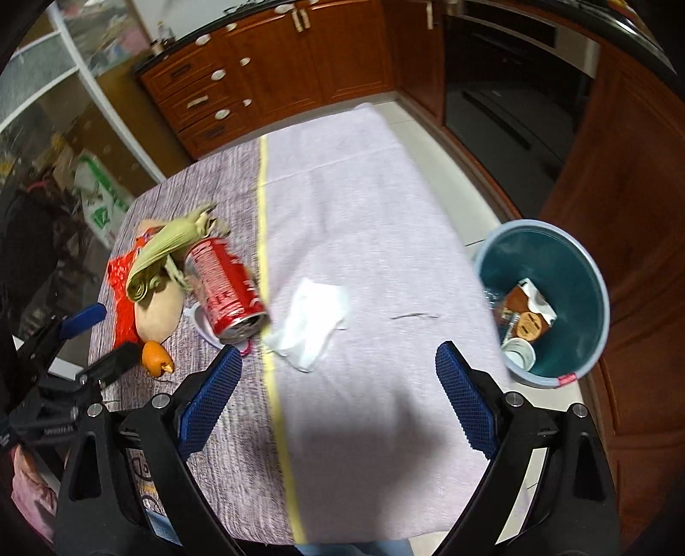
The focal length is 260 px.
**Question:** Guess how far the spot at (434, 460) is from the lens. Measure in centimetres. Number only.
**Answer:** 17

**Question:** Out of the red snack wrapper at (117, 273) and the orange peel at (155, 357), which is closer in?
**Answer:** orange peel

**Question:** Based on this photo, what's the distance between the dark oven at (508, 98) and the white lid at (201, 323) in centimetres? Number only.
**Answer:** 83

**Question:** The dark oven at (508, 98) closer than 20 cm to the lens?
**Answer:** No.

**Question:** checking depth order, the teal bin at (552, 264) or the spot at (411, 117) nearer the camera?
**Answer:** teal bin at (552, 264)

